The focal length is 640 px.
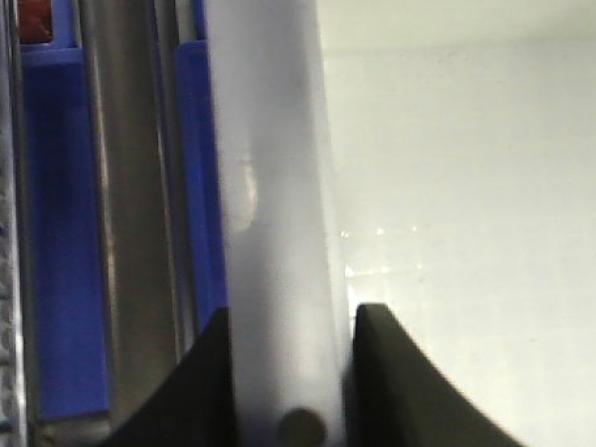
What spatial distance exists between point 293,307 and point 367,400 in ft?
0.082

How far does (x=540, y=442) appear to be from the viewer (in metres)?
0.302

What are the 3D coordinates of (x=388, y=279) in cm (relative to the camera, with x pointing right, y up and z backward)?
(4.2, -2.6, -30.2)

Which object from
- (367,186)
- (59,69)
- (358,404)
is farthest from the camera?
(59,69)

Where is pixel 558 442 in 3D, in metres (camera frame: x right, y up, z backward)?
(0.119, -0.100, -0.305)

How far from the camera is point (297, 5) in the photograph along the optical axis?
3.83 inches

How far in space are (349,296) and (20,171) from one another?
216 millimetres

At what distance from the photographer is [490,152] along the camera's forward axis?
1.015 feet

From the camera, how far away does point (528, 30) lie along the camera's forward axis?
0.979 feet

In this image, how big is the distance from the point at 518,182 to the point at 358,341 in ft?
0.731

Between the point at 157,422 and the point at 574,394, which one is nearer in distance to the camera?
the point at 157,422

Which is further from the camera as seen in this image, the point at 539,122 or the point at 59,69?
the point at 59,69

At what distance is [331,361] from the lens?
0.093 metres

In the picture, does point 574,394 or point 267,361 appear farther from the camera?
point 574,394

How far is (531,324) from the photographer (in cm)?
30.7

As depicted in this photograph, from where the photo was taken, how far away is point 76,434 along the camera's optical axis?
387 millimetres

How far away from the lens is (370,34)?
0.279 metres

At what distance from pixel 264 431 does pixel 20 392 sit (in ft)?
1.013

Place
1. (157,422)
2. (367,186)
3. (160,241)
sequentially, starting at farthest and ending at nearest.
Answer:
(160,241), (367,186), (157,422)

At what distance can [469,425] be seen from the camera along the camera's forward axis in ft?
0.266

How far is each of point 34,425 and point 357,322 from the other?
31.2cm

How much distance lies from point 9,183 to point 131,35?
11.0 cm

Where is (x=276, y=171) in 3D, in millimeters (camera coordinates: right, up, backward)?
(-3, 8, -95)
